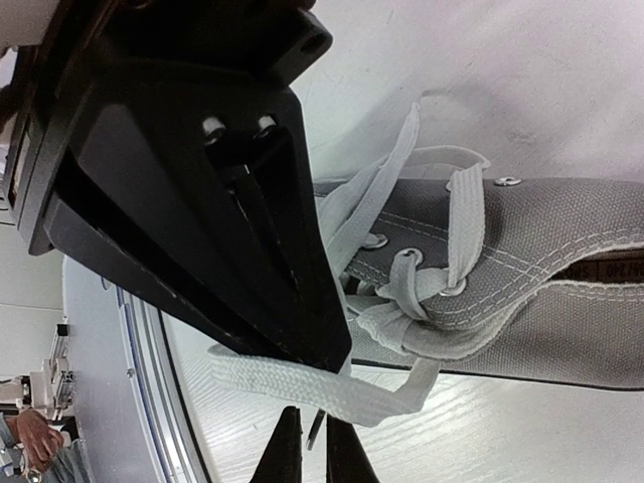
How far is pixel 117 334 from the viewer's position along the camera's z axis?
389 mm

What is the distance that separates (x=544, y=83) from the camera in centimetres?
12.4

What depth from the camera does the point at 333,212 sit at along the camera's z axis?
0.435ft

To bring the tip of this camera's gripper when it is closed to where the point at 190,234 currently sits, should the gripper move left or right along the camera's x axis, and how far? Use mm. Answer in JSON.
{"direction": "left", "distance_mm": 25}

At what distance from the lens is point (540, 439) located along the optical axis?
106mm

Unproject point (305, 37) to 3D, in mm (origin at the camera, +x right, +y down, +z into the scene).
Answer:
(-2, -52, 78)

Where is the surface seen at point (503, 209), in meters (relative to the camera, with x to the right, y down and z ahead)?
(0.055, -0.009, 0.090)

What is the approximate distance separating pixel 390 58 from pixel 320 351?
0.18 metres

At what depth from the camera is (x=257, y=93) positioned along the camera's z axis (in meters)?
0.08

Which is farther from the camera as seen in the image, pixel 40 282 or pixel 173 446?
pixel 40 282

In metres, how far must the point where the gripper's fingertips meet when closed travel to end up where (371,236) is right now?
0.06

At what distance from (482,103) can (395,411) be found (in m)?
0.14

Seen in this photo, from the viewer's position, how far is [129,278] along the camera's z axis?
0.07 m

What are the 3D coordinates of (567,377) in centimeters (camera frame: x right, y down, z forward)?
(7.8, 4.2, 8.2)

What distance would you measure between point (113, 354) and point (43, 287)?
1404 millimetres

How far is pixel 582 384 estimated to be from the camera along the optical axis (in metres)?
0.08

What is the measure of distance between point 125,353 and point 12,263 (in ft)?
4.68

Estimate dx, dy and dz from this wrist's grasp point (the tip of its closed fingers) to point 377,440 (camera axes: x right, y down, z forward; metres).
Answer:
(0.030, 0.050, 0.062)

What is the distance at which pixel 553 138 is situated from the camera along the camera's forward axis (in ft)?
0.40

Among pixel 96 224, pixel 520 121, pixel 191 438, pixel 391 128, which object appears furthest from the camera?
pixel 191 438

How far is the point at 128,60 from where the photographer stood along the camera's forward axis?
0.05 meters

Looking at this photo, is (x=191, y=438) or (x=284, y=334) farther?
(x=191, y=438)

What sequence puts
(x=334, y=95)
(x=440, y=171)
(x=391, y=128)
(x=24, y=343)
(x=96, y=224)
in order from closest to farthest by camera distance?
(x=96, y=224), (x=440, y=171), (x=391, y=128), (x=334, y=95), (x=24, y=343)

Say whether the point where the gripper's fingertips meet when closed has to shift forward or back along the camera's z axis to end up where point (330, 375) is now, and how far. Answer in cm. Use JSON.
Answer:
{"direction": "back", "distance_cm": 2.4}

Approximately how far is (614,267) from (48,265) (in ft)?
6.07

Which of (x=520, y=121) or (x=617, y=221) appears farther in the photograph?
(x=520, y=121)

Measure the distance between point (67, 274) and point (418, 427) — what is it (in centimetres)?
85.6
